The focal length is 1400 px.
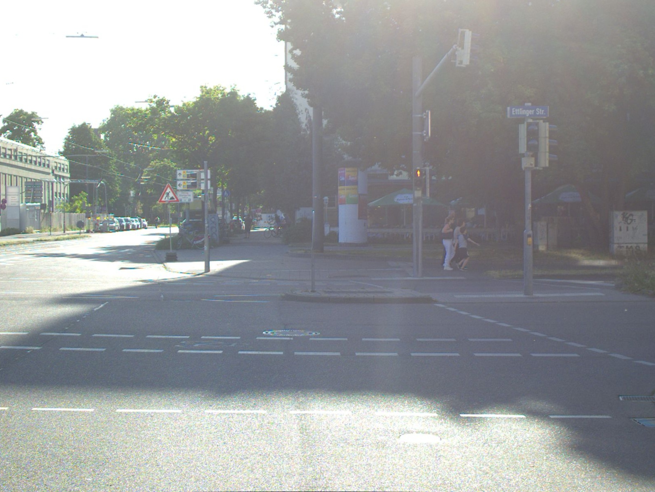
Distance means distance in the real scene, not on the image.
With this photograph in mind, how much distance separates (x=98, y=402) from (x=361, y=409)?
2.25 meters

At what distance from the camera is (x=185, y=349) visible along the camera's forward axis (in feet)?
55.4

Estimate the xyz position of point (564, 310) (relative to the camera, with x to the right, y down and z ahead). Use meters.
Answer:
(3.85, 1.04, 22.83)

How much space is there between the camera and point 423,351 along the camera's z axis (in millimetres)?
16884

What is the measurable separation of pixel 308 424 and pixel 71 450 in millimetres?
2126

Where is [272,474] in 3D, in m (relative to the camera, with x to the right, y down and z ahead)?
(-0.34, 1.40, 8.71)

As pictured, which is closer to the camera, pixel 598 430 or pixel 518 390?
pixel 598 430

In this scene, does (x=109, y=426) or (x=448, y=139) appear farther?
(x=448, y=139)

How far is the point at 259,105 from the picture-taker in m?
75.7

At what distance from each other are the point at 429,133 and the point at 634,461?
3147cm

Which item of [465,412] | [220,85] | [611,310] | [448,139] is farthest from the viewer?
[220,85]

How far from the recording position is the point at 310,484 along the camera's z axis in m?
8.52

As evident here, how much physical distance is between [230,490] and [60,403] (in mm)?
3942

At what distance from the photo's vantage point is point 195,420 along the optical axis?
432 inches

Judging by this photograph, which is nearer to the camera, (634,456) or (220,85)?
(634,456)

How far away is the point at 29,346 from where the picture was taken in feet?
54.7

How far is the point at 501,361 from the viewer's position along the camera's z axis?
52.1ft

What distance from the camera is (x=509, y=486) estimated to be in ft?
27.9

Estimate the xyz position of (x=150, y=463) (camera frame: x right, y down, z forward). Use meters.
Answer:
(-1.13, 1.38, 8.97)

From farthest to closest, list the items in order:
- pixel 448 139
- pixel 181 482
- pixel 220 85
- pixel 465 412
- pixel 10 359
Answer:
pixel 220 85, pixel 448 139, pixel 10 359, pixel 465 412, pixel 181 482

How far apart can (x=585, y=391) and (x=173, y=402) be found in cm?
395

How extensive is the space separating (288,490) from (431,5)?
3958 cm

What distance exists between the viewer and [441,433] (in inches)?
418
